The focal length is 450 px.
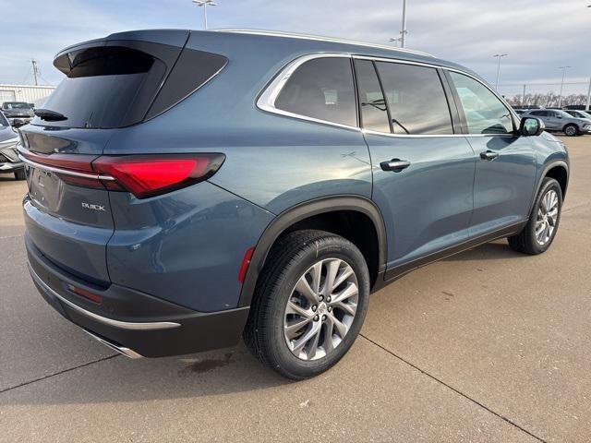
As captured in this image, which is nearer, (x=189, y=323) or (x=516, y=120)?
(x=189, y=323)

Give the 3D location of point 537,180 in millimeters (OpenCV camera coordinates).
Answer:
(2263, -384, 4219)

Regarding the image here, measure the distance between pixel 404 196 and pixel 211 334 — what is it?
144 cm

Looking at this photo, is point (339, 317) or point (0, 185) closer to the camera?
point (339, 317)

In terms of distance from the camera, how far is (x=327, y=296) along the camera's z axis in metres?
2.49

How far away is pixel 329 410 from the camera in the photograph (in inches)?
90.9

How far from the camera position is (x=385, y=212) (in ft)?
8.87

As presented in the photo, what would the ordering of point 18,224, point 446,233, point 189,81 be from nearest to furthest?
point 189,81 → point 446,233 → point 18,224

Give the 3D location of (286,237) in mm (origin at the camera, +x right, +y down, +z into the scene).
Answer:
(-46, 84, 2359)

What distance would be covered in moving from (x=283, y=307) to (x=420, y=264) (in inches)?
50.9

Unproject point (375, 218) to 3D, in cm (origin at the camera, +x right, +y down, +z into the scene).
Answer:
(47, -2, 265)

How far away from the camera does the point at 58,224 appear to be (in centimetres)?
217

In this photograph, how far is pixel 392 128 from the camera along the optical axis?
9.23 ft

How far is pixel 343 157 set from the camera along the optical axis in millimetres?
2436

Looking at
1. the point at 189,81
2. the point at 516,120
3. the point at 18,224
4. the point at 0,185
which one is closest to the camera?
the point at 189,81

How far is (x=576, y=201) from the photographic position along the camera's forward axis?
25.1 ft

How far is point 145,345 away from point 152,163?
0.82 meters

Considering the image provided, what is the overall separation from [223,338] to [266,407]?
0.47m

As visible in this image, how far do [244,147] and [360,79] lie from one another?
1055mm

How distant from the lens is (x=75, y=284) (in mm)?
2090

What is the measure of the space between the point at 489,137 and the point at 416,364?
77.5 inches

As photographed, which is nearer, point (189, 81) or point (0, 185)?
point (189, 81)

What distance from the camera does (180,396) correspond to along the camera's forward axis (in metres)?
2.42
